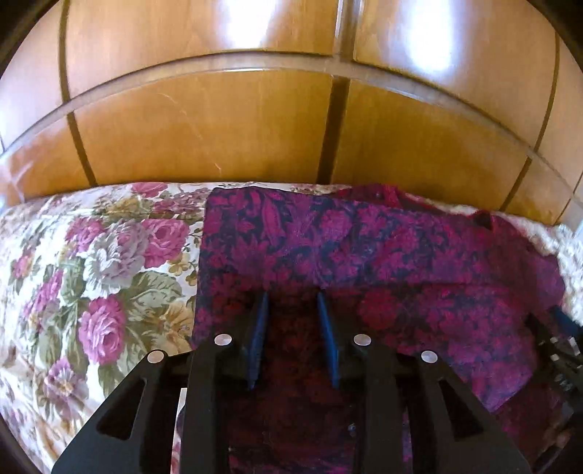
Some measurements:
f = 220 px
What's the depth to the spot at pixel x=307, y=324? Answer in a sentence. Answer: It's about 11.3 cm away.
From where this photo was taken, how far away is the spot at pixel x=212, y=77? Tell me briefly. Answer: 18.2 cm, roughly.
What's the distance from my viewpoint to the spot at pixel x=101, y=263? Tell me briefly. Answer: 14.4 cm from the camera.
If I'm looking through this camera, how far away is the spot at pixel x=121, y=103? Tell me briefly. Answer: Looks like 18.2 cm.
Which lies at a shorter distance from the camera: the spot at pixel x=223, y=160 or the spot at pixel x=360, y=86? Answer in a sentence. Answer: It's the spot at pixel x=360, y=86.
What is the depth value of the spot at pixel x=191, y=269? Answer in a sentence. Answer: The depth is 15.1 cm.
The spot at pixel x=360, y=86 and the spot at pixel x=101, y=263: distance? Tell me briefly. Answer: Roughly 30.6 cm in a straight line.
